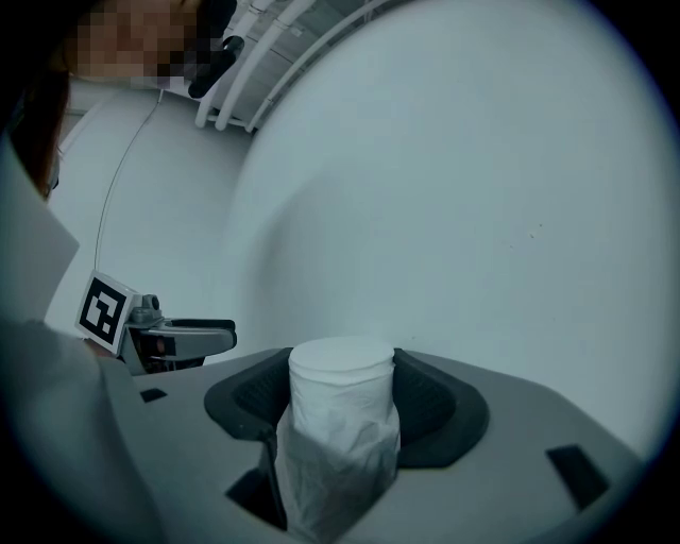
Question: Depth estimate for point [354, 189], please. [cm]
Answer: Depth: 14.7 centimetres.

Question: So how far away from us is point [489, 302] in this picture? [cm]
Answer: Point [489, 302] sits about 6.8 centimetres away.

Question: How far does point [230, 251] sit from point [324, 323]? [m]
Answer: Around 0.608 metres.

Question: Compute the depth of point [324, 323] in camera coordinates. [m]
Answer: Around 0.151 metres.

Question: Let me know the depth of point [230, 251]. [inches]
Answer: Estimated at 22.1 inches.

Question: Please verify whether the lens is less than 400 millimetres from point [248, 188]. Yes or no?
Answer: no

